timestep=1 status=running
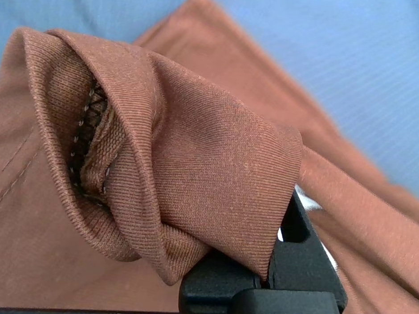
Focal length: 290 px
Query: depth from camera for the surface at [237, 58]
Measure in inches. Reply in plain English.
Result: About 9.3 inches from the camera.
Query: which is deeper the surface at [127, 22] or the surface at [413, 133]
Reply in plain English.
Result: The more distant is the surface at [413, 133].
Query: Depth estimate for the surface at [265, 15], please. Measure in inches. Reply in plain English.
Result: The surface at [265, 15] sits about 10.8 inches away.
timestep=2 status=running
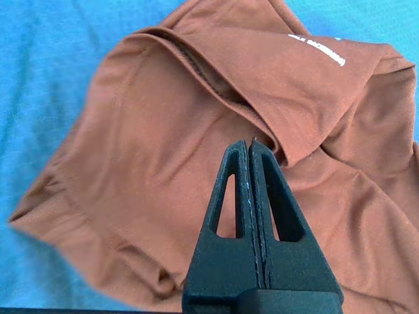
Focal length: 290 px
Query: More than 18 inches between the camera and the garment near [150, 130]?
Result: no
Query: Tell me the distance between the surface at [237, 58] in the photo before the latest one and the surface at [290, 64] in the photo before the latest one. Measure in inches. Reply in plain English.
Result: approx 2.5 inches
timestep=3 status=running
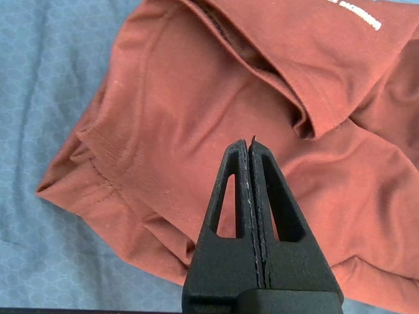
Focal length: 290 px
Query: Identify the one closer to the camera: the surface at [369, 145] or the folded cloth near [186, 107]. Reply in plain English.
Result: I'd say the folded cloth near [186, 107].
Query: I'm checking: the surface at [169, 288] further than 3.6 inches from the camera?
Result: yes
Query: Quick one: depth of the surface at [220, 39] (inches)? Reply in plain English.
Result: I'd say 7.1 inches.
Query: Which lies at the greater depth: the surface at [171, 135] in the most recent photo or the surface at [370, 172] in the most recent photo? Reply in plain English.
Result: It would be the surface at [370, 172] in the most recent photo.
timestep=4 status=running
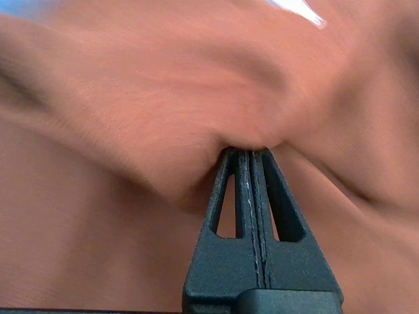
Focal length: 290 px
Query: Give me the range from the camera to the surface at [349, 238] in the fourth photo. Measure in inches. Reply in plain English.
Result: Its depth is about 5.0 inches.
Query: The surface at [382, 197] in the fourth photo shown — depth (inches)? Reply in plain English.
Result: It's about 5.2 inches away.
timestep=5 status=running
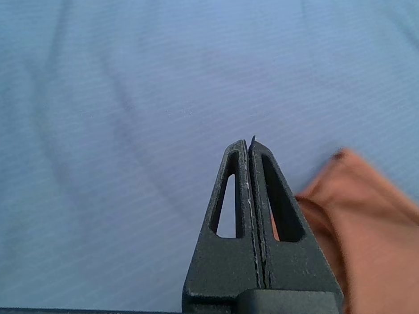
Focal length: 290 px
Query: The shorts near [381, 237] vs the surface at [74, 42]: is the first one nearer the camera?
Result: yes
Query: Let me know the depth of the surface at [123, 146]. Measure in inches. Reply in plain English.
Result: I'd estimate 9.3 inches.
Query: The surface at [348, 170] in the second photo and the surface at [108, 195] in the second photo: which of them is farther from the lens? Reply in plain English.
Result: It would be the surface at [348, 170] in the second photo.
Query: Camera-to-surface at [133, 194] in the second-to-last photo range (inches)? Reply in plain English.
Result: 5.0 inches.
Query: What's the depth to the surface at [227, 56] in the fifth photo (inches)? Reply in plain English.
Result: 11.9 inches, roughly.
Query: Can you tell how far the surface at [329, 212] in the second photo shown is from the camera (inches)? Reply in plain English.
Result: It's about 8.7 inches away.
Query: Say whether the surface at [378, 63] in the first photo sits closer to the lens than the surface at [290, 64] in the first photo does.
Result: no
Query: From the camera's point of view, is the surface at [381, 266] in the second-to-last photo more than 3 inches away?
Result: yes
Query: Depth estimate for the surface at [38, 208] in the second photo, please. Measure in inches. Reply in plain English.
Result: The depth is 6.5 inches.
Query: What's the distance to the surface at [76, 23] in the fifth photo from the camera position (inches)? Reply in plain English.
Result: Roughly 10.8 inches.
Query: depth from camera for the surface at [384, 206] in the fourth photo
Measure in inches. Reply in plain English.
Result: Close to 5.3 inches.
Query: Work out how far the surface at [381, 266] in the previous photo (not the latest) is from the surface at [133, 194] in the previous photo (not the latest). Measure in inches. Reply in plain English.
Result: About 4.5 inches apart.
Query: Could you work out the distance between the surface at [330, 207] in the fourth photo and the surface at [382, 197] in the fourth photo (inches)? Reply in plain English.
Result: The distance is about 1.1 inches.
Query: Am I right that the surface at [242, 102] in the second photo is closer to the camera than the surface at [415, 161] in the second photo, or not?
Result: yes
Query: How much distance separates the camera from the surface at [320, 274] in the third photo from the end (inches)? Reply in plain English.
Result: Its depth is about 2.9 inches.
